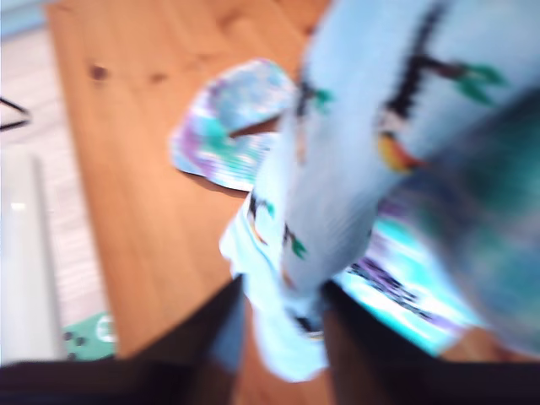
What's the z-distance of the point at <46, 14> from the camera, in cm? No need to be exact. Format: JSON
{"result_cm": 58}
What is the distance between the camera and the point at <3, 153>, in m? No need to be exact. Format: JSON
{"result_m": 0.42}
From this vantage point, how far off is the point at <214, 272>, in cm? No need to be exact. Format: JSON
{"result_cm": 36}
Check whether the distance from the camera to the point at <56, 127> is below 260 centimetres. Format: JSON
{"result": true}
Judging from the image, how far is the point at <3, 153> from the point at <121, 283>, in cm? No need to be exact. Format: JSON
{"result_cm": 21}
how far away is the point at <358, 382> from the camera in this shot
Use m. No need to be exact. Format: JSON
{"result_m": 0.10}
